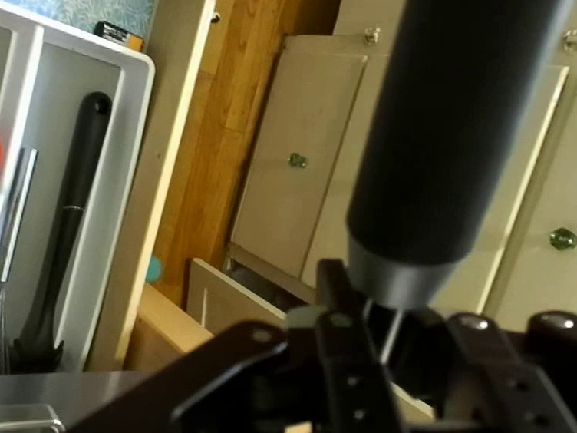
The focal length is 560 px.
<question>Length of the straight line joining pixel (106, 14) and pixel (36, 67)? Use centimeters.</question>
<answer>10.0 cm</answer>
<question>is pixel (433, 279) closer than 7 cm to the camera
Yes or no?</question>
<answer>no</answer>
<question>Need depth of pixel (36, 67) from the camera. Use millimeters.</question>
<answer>497 mm</answer>
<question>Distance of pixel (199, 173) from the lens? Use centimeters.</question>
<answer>121.8 cm</answer>
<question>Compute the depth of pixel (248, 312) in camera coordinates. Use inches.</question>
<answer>42.1 in</answer>
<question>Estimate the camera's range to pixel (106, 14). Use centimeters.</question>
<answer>55.5 cm</answer>
